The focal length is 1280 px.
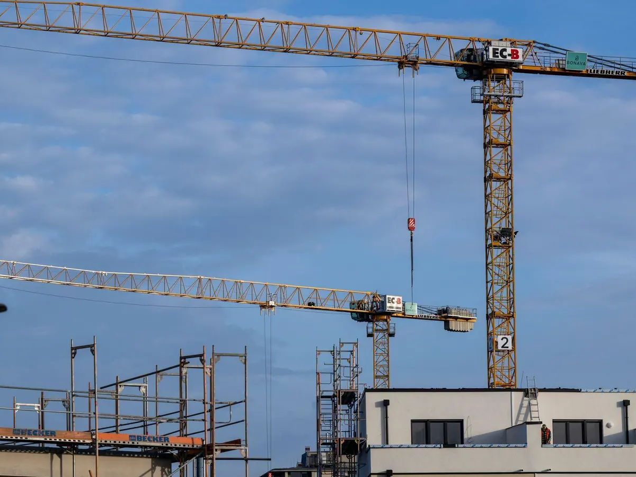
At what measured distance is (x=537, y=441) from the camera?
58461mm

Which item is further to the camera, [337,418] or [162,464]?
[337,418]

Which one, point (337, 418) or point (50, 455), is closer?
point (50, 455)

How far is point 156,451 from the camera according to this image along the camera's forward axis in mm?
46967

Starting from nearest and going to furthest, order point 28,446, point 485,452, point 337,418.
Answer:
point 28,446, point 485,452, point 337,418

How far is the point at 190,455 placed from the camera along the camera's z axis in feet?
154

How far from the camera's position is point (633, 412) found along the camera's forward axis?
202 ft

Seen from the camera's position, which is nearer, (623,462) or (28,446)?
(28,446)

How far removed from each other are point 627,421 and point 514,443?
249 inches

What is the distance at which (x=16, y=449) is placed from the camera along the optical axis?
43.9 m

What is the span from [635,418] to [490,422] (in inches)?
276

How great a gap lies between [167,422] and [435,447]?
15.8 m

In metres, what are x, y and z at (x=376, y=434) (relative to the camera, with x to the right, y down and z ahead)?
(2.74, 9.25, 60.31)

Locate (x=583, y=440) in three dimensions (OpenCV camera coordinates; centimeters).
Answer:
(1284, 975, 6185)

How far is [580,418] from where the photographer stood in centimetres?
6201

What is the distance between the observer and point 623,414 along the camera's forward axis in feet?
202

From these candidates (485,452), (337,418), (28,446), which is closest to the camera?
(28,446)

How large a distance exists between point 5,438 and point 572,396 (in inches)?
1193

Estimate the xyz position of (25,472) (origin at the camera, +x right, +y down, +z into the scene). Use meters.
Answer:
(-10.14, 8.10, 43.99)

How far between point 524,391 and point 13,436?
27.5 meters

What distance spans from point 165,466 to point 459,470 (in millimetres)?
16732

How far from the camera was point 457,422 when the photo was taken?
200ft

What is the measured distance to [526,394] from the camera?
6143 cm
